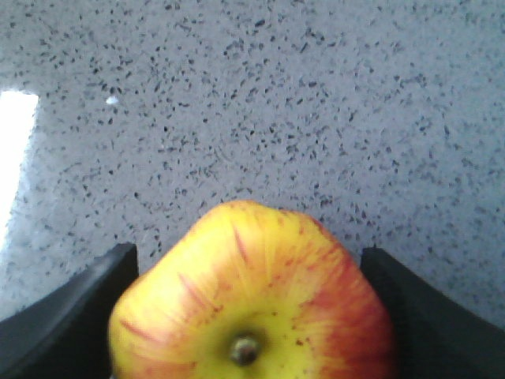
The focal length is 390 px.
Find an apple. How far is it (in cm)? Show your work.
Pixel: (258, 296)
Opposite edges: (127, 289), (372, 289)
Span in the image = 372 - 127 = 245 px
Actual span: about 5.6 cm
Distance from the camera = focal length * actual span / span in the image = 390 * 5.6 / 245 = 8.9 cm
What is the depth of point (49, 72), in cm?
15.6
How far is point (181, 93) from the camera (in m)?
0.161
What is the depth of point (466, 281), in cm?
16.1
